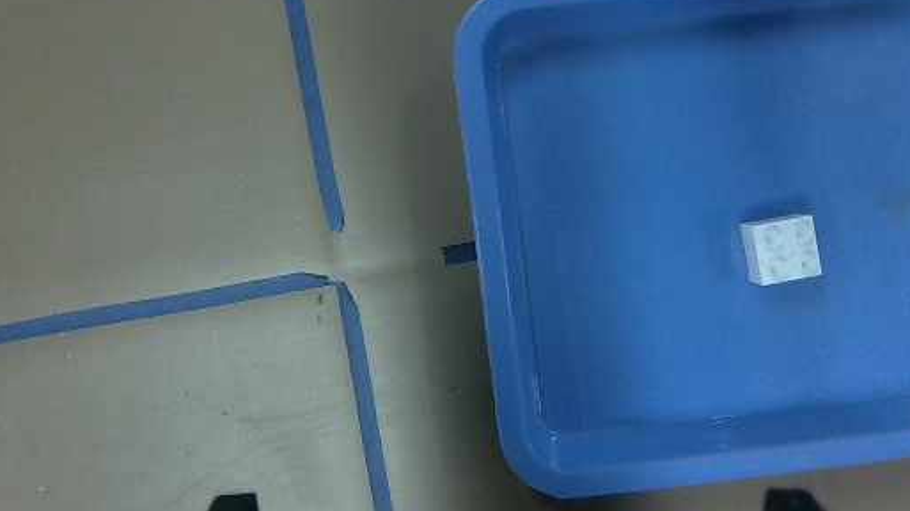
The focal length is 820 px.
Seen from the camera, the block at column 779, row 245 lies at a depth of 17 inches.
